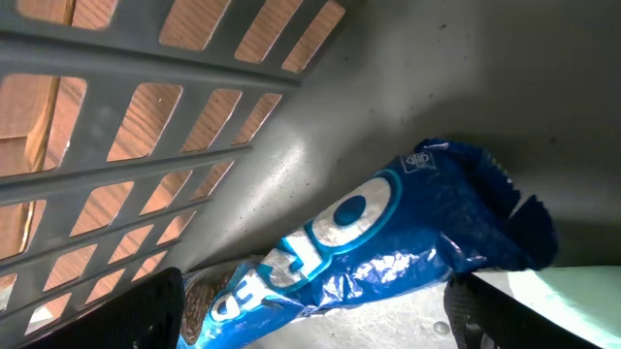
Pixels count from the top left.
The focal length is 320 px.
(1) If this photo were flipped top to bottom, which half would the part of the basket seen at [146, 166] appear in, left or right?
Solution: Left
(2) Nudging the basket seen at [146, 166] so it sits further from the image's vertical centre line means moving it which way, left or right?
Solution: Left
